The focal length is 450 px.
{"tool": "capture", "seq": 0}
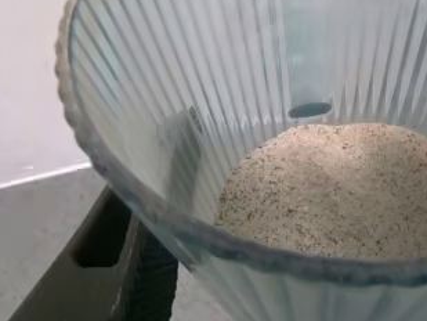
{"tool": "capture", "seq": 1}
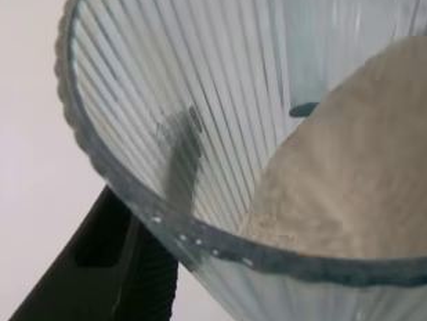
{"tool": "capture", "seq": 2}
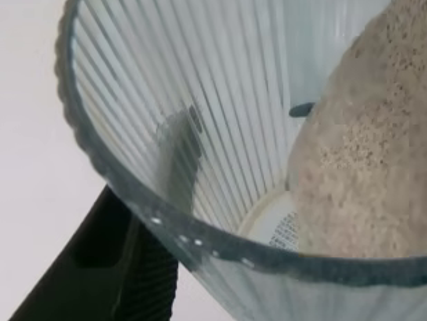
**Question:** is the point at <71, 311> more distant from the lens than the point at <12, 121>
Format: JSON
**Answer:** {"result": false}

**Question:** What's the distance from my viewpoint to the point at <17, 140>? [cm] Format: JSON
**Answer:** {"result_cm": 36.4}

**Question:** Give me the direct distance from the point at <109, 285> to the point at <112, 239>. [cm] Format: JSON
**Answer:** {"result_cm": 1.2}

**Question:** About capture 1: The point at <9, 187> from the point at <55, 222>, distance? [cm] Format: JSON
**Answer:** {"result_cm": 5.8}

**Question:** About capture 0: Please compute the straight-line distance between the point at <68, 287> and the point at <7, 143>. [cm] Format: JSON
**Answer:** {"result_cm": 45.2}

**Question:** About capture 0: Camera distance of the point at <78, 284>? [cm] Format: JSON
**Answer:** {"result_cm": 7.9}

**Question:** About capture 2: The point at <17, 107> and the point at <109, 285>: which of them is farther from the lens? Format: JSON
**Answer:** {"result": "point at <17, 107>"}

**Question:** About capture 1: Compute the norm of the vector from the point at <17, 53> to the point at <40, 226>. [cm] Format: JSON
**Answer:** {"result_cm": 18.6}

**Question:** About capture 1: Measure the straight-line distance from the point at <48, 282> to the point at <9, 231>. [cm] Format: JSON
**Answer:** {"result_cm": 43.4}

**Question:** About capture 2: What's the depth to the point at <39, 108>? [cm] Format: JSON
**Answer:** {"result_cm": 34.6}

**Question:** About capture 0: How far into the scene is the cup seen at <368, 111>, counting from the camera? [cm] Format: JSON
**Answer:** {"result_cm": 15.3}

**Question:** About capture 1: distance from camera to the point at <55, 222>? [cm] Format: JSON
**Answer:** {"result_cm": 47.3}

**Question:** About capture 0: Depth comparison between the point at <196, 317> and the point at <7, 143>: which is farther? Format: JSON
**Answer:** {"result": "point at <7, 143>"}

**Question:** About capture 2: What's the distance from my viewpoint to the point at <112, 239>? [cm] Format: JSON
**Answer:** {"result_cm": 8.9}

